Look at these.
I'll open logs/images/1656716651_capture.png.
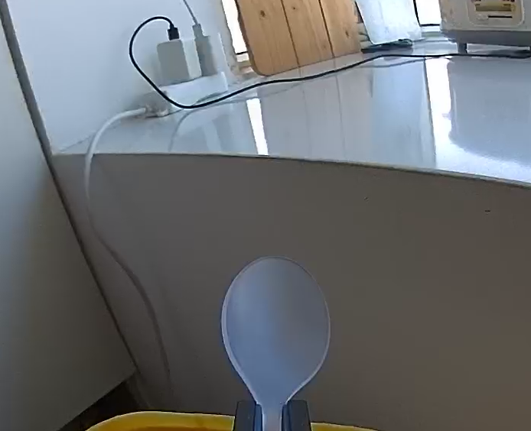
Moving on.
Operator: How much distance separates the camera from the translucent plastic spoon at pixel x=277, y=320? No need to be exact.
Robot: Roughly 142 mm.
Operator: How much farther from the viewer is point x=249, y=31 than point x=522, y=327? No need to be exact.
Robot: 450 mm behind.
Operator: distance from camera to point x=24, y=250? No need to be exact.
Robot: That's 476 mm.
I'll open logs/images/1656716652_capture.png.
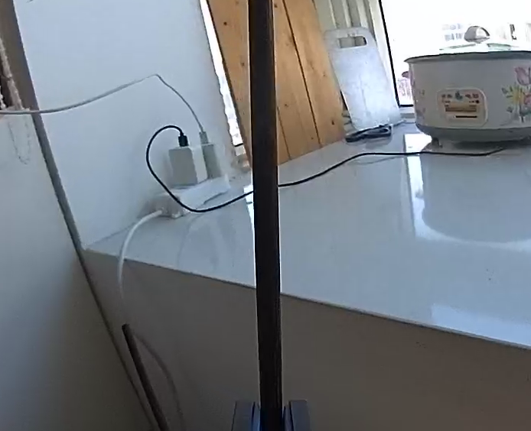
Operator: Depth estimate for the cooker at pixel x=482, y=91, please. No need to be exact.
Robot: The cooker at pixel x=482, y=91 sits about 614 mm away.
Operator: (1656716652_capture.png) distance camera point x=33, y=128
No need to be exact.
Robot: Depth: 524 mm.
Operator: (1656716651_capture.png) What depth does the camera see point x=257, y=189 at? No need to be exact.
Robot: Somewhere near 265 mm.
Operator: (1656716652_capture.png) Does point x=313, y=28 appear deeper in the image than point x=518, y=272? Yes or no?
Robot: Yes
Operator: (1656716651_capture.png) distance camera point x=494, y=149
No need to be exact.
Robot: 201 mm from the camera.
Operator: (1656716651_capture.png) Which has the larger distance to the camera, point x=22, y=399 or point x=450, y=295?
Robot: point x=22, y=399
